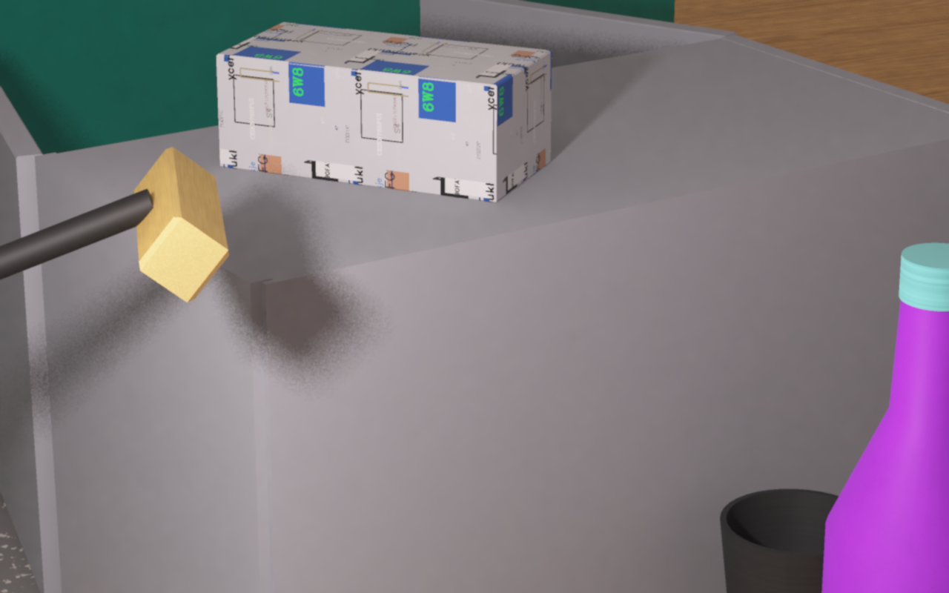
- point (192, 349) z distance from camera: 1123 mm
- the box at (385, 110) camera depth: 1173 mm
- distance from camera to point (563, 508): 1194 mm
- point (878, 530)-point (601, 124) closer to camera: point (878, 530)
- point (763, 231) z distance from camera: 1213 mm
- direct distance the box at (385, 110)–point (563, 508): 208 mm
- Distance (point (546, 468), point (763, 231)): 159 mm
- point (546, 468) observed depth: 1180 mm
